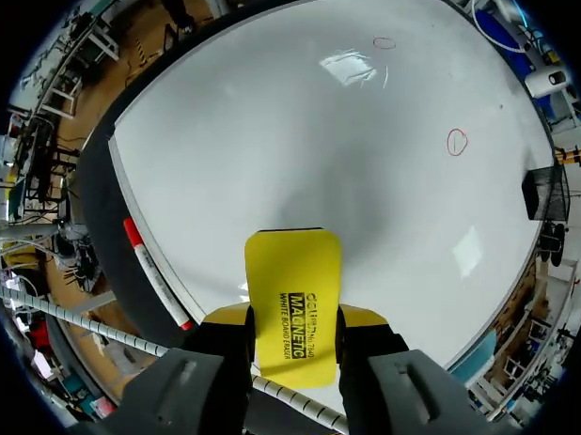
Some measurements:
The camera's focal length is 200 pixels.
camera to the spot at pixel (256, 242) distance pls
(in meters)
Roughly 0.093 meters from the viewpoint.
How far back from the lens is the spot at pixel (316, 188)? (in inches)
I'd say 6.6 inches.
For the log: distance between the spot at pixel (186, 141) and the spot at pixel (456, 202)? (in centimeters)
It's about 29.2 centimeters.
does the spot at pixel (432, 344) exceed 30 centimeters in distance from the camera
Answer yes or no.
no
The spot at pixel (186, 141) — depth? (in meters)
0.174 meters or so.
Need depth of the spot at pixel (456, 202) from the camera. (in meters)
Around 0.157 meters.
